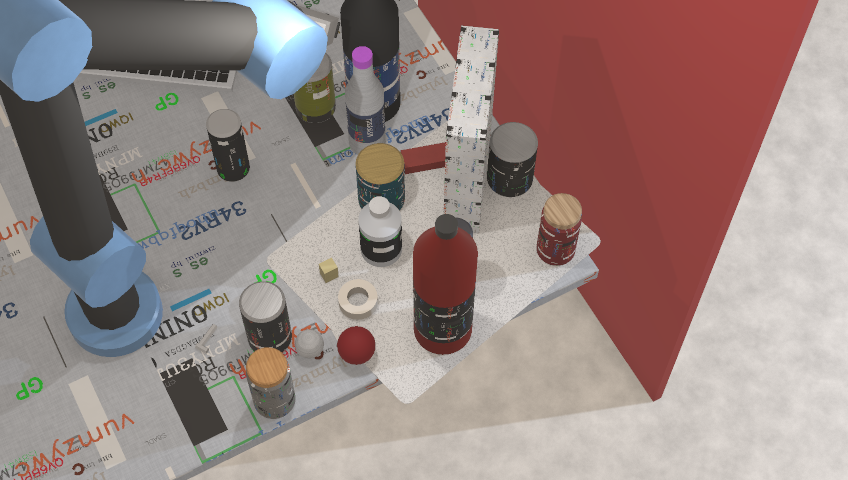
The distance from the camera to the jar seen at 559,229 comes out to 2.0 m.
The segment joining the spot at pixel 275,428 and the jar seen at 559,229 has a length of 0.5 m.
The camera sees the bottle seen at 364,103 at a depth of 2.1 m.
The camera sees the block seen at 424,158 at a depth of 2.2 m.
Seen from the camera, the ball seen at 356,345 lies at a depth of 2.0 m.
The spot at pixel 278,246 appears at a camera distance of 2.1 m.
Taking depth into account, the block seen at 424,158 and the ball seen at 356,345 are 0.4 m apart.
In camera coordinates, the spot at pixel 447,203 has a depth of 2.1 m.
